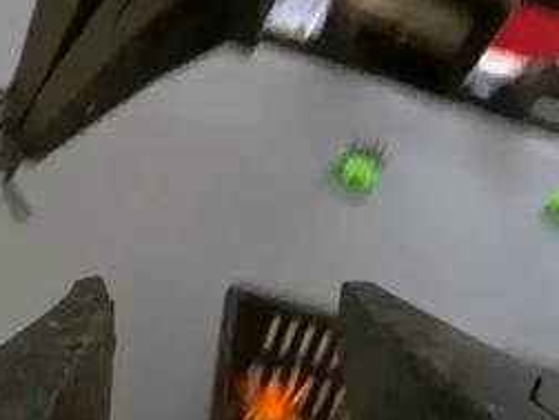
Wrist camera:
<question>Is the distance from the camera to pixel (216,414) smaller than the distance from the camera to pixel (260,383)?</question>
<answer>Yes</answer>
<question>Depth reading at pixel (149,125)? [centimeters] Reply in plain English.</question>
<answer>About 47.7 cm.</answer>
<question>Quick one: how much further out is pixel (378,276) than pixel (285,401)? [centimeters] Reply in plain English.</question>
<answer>It's 11.9 cm farther away.</answer>
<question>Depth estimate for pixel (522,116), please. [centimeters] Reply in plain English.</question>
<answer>Around 64.4 cm.</answer>
